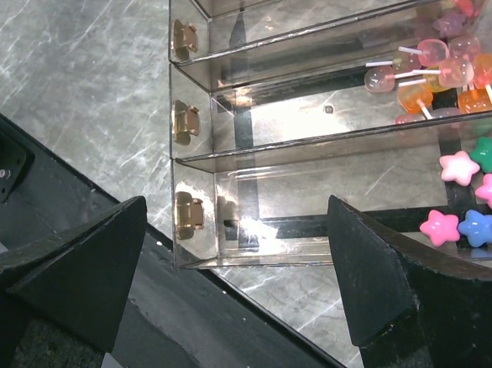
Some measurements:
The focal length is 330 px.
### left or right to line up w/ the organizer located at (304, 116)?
right

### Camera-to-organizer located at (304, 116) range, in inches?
11.1 inches

